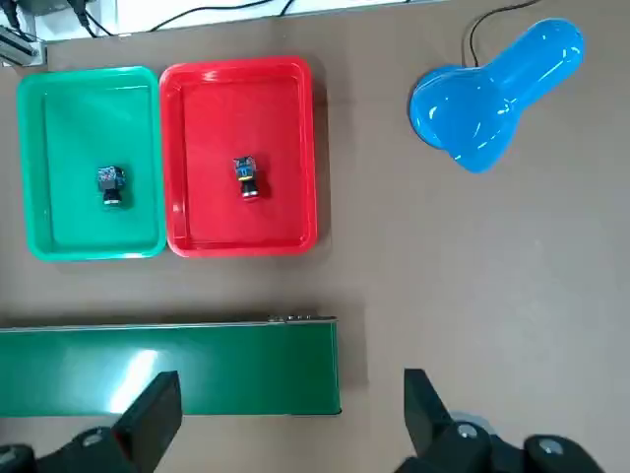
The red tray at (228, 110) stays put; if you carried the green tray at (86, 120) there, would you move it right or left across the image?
Right.
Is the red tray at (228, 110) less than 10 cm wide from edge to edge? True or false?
False.
